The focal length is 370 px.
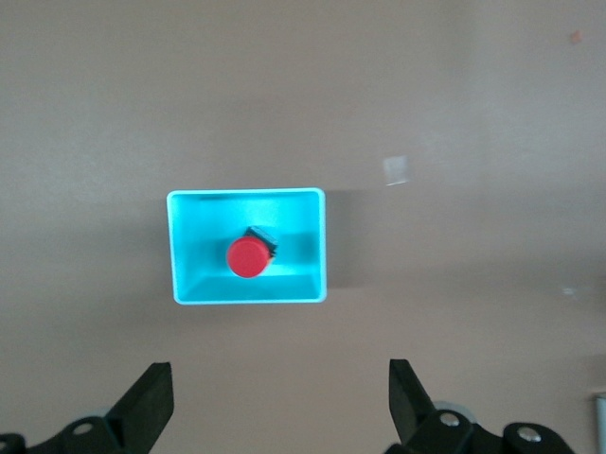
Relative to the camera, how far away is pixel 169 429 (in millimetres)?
441

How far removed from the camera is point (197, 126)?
393mm

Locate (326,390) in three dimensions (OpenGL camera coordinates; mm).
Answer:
(24, -189, -434)

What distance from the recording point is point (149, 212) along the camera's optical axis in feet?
1.331

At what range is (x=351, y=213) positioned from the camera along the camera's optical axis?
40.6cm

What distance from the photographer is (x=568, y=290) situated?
417 millimetres

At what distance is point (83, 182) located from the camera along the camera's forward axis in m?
0.402

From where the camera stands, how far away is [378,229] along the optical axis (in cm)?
40.8

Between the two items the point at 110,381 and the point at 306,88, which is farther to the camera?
the point at 110,381

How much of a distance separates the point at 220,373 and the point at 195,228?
0.579 ft

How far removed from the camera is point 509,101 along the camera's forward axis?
1.279 feet

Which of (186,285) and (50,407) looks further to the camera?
(50,407)

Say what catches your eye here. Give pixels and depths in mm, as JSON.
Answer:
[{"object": "red button", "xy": [248, 257], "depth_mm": 333}]

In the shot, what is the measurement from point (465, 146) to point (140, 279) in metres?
0.391

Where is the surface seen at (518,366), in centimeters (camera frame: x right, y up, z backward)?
(25.1, -16.0, -43.0)

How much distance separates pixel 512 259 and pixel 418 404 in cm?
35.8

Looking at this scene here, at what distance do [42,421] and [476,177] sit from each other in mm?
583
